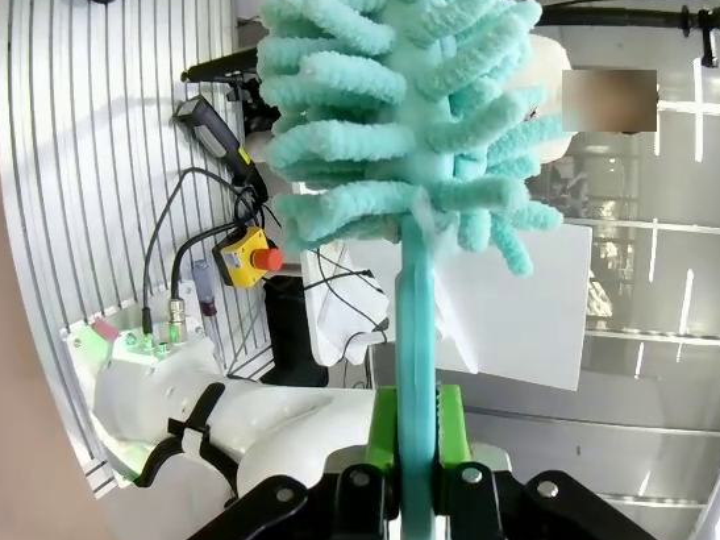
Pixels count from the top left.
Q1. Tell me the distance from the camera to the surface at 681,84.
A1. Judging by eye, the surface at 681,84 is 1.94 metres from the camera.

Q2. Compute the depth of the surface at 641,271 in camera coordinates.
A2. The z-distance from the camera to the surface at 641,271 is 2.27 metres.

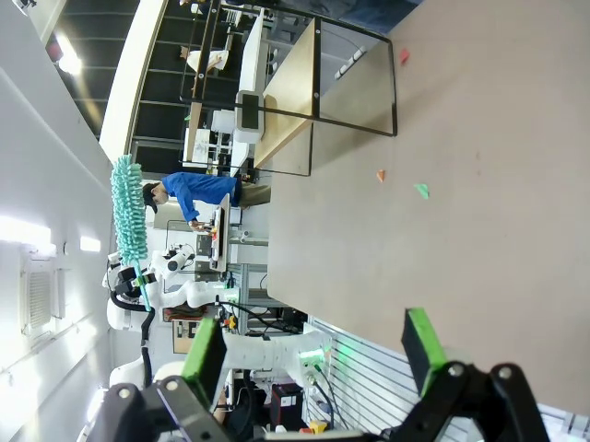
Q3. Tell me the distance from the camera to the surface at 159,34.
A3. Judging by eye, the surface at 159,34 is 4.72 metres from the camera.

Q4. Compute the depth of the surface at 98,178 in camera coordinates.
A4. The z-distance from the camera to the surface at 98,178 is 4.04 metres.

